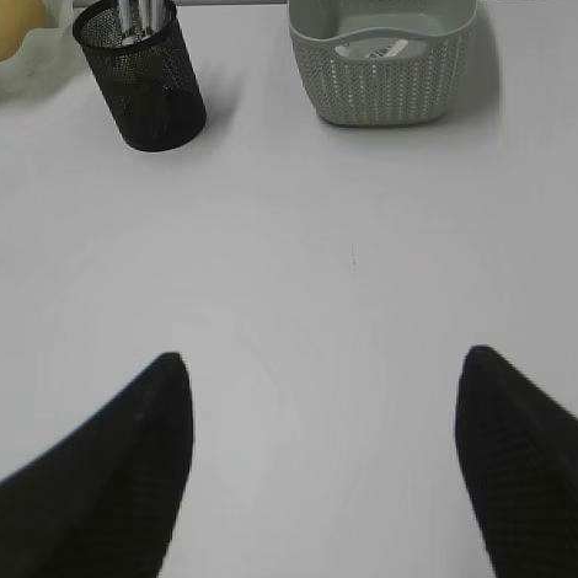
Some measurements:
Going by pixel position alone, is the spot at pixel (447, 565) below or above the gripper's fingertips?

The spot at pixel (447, 565) appears below the gripper's fingertips in the camera image.

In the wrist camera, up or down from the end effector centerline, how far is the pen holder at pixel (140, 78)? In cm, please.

Aligning the fingers with the pen holder at pixel (140, 78), as seen in the wrist camera, takes a vertical move of 1.5 centimeters up.

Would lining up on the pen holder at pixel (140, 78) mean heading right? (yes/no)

no

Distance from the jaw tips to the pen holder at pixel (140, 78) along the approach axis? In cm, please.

In the pointing direction, the distance still to close between the jaws and the pen holder at pixel (140, 78) is 38.7 centimeters.

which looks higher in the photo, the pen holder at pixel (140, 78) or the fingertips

The pen holder at pixel (140, 78) is higher in the photo.

